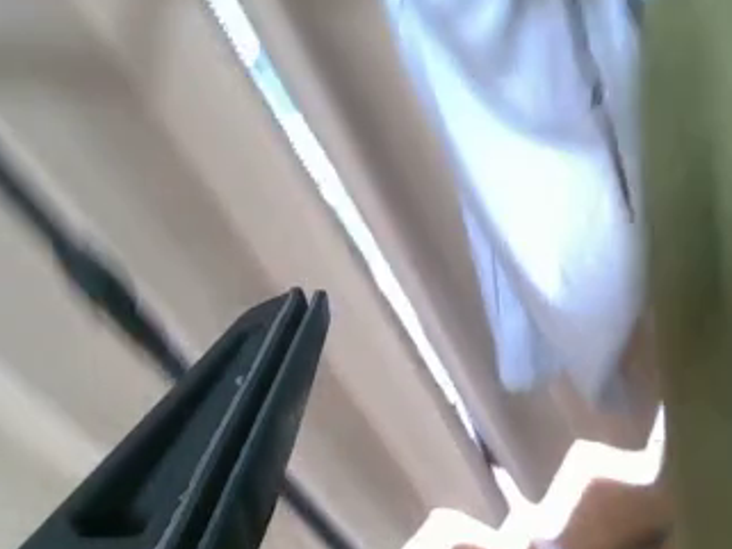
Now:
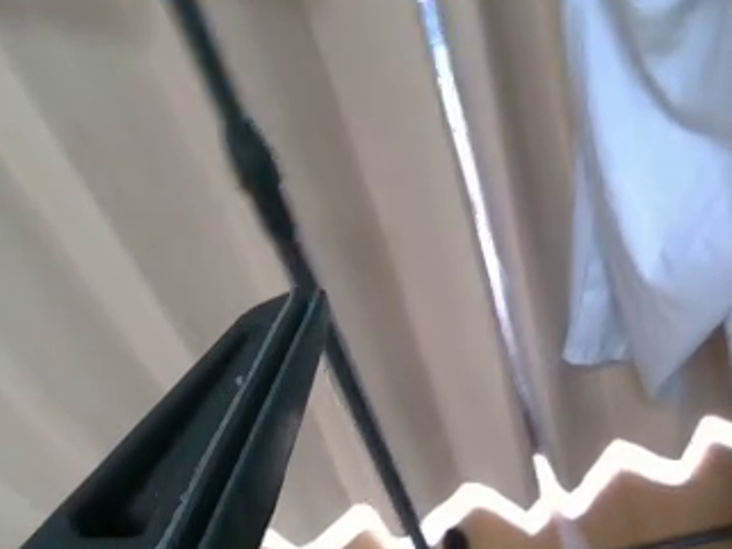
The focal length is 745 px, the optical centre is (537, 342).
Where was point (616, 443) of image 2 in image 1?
[578, 443]
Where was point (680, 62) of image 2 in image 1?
[524, 80]
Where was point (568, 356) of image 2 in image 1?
[506, 384]
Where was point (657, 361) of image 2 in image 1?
[588, 370]
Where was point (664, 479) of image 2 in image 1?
[635, 480]
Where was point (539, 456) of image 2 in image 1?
[498, 470]
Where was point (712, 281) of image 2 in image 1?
[613, 286]
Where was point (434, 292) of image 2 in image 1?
[351, 348]
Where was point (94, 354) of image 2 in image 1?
[13, 491]
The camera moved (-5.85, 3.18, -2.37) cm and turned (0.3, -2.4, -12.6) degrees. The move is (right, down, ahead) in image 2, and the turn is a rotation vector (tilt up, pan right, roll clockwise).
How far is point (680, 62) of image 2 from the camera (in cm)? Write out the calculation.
Match in image 1: (524, 80)
Lens distortion: small
Corrected for the turn = (524, 80) rotated by (-0.3, 2.4, 12.6) degrees = (612, 91)
Disparity in x = 612 - 680 = -68 px
Pixels from centre = 612 - 537 = 75 px
Depth = (focal length * move right - pixels from centre * move ahead) / disparity = (745 * (-5.85) - 75 * (-2.37)) / (-68) = (-4358.25 - (-177.75)) / (-68) = -4180.5 / (-68) = 61.5 cm
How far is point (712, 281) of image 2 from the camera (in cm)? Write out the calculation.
Match in image 1: (613, 286)
Lens distortion: small
Corrected for the turn = (613, 286) rotated by (-0.3, 2.4, 12.6) degrees = (654, 311)
Disparity in x = 654 - 712 = -58 px
Pixels from centre = 654 - 537 = 117 px
Depth = (focal length * move right - pixels from centre * move ahead) / disparity = (745 * (-5.85) - 117 * (-2.37)) / (-58) = (-4358.25 - (-277.29)) / (-58) = -4080.96 / (-58) = 70.4 cm
